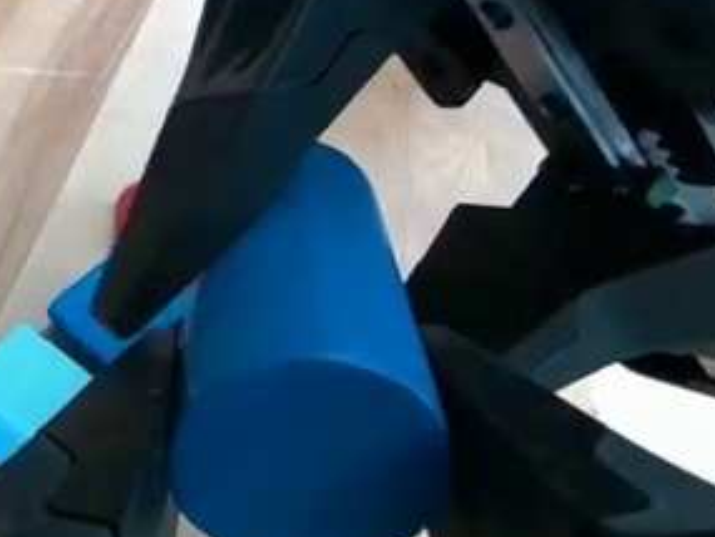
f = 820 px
> Straight-line distance, the point at (555, 38) to the blue cylinder at (302, 370) (inches)? Round it. Tell me briefly.
Best guess: 3 inches.
> Can you tell how far the blue cylinder at (302, 370) is from the camera (inches)? Round it. Tell me briefly.
Somewhere near 3 inches.
> At what distance from the camera does the point at (23, 124) appear (inches)? Round it. Tell me briefly.
The point at (23, 124) sits about 11 inches away.
> Estimate the true distance between the point at (445, 202) and the point at (525, 214). In inches, please. Round it. Tell me briefly.
I get 9 inches.
